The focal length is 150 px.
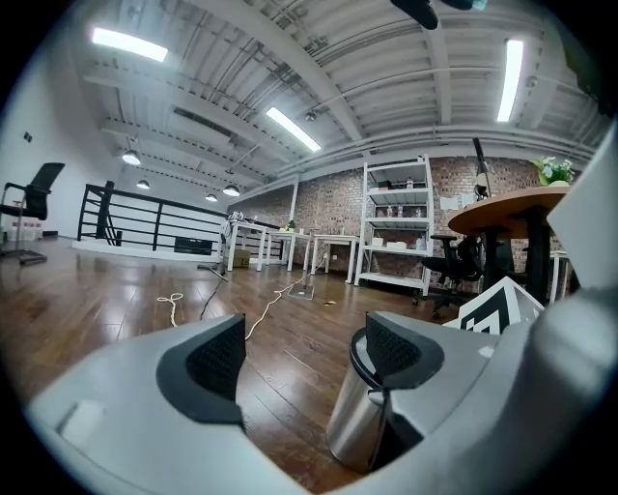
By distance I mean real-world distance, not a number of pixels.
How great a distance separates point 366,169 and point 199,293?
2733 mm

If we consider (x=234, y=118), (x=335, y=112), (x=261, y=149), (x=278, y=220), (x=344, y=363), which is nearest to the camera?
(x=344, y=363)

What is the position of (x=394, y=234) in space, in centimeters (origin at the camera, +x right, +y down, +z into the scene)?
(153.1, -16.0, 236.3)

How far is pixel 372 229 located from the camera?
2.575m

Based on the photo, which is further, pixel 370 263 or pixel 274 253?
pixel 274 253

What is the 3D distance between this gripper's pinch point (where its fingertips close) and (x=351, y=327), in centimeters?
90.3

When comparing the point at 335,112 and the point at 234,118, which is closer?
the point at 335,112

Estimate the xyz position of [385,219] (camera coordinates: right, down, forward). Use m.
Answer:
(1.118, -0.339, 1.941)

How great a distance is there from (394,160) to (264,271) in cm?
331.0

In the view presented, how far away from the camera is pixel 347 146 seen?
257.2 cm

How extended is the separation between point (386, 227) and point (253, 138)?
3312 millimetres

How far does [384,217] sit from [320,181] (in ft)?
6.355

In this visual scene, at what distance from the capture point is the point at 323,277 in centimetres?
248.9

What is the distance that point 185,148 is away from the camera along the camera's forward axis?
286.6 centimetres

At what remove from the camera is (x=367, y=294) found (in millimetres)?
1649

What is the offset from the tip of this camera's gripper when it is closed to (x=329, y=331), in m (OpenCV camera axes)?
(0.117, 0.457, 0.657)

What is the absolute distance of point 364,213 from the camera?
2.149m

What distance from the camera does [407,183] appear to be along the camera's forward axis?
194.6 cm

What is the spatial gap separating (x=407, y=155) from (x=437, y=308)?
9.194ft

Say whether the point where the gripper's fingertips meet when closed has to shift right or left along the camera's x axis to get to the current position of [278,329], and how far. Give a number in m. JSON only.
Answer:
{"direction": "left", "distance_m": 0.171}

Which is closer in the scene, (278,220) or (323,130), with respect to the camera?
(323,130)

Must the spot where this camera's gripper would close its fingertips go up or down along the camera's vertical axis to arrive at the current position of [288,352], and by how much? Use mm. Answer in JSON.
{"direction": "down", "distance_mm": 421}

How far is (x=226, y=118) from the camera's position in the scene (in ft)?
6.998

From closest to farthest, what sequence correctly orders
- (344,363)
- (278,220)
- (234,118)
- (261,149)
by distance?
(344,363) < (234,118) < (261,149) < (278,220)

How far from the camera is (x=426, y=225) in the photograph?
1.832m

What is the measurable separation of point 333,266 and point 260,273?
1587 mm

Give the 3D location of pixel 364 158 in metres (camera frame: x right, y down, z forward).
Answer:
(1.261, -1.916, 2.873)
